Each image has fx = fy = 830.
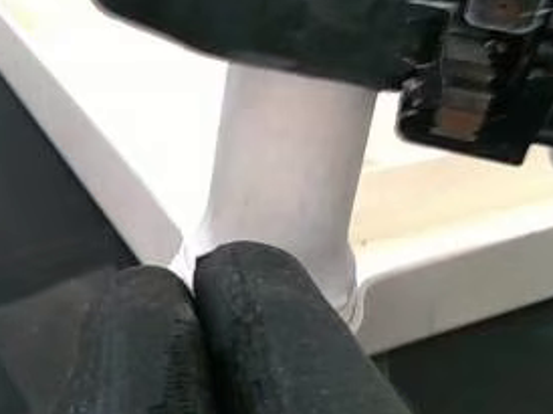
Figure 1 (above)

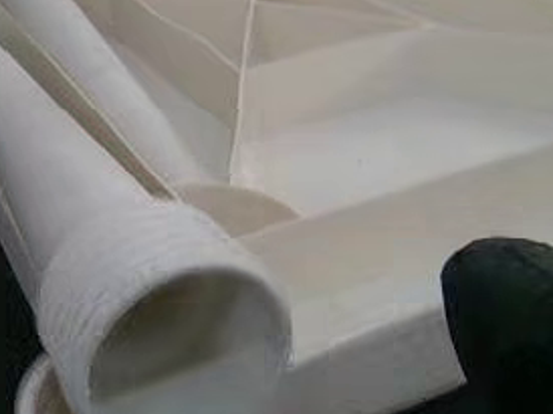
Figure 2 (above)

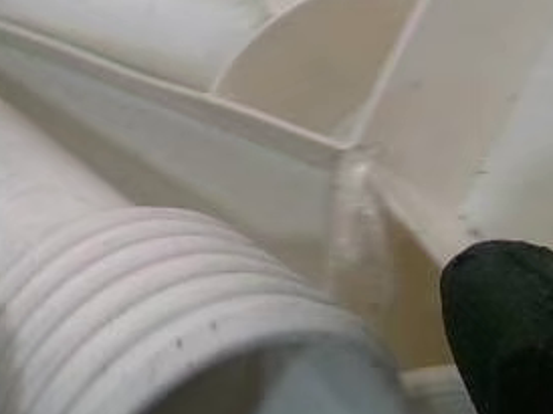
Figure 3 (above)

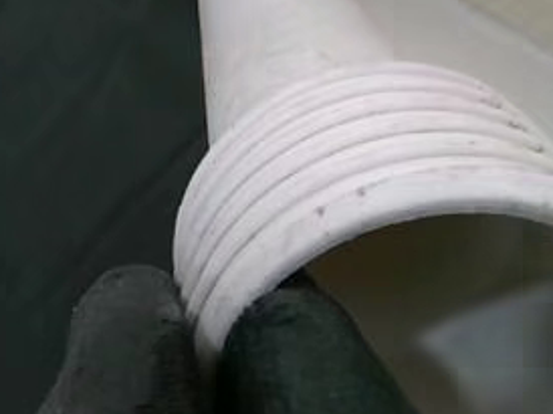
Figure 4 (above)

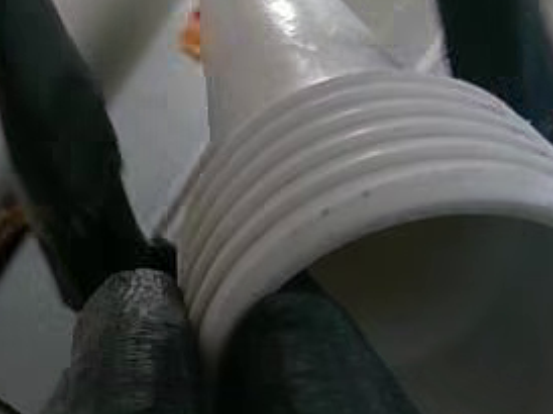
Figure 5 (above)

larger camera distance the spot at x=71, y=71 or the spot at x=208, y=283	spot at x=71, y=71
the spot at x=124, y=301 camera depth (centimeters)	7.3
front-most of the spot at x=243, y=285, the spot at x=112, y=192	spot at x=243, y=285
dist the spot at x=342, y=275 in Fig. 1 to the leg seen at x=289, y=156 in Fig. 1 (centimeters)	4.2
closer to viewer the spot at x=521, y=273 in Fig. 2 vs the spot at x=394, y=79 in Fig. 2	spot at x=521, y=273 in Fig. 2
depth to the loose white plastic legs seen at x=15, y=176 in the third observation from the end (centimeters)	14.2
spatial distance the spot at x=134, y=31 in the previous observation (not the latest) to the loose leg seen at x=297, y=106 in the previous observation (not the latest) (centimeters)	37.8
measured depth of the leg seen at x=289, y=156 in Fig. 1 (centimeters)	19.1
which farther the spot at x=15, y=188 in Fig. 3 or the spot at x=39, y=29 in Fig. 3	spot at x=39, y=29 in Fig. 3
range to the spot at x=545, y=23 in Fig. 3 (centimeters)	15.1
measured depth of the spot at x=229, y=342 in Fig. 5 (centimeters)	7.4
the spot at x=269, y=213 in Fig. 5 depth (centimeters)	7.6
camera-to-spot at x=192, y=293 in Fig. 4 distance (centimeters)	8.4
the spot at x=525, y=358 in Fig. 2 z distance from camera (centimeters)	8.6
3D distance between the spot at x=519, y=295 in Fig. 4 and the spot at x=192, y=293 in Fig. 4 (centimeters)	4.3
